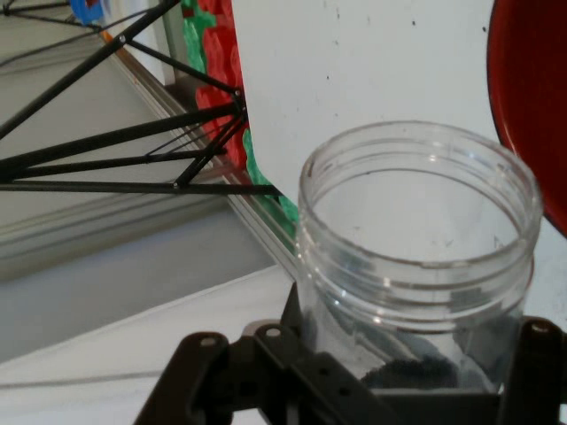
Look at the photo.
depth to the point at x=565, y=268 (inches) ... 12.6
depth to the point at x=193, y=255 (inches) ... 39.1
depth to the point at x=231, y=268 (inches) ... 37.0
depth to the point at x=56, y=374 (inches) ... 30.1
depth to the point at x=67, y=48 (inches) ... 101.9
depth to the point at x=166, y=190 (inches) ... 31.0
